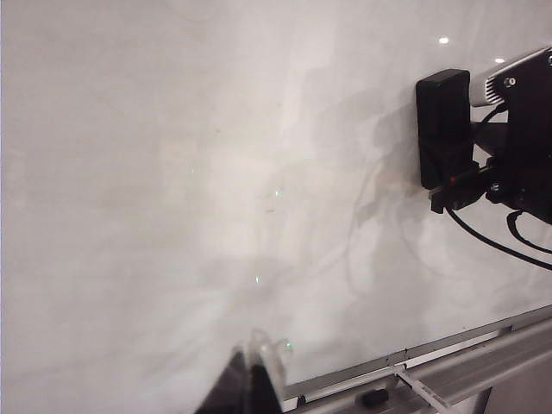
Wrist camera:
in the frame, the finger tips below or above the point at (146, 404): Above
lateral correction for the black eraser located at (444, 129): 165 mm right
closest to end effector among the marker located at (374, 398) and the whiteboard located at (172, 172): The whiteboard
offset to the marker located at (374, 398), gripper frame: 128 mm right, 264 mm down and 183 mm forward
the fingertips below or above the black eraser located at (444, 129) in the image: Below
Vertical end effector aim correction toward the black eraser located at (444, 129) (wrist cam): Up
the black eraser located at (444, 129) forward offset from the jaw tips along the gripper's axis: 220 mm
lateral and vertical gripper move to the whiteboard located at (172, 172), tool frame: 68 mm left and 66 mm up
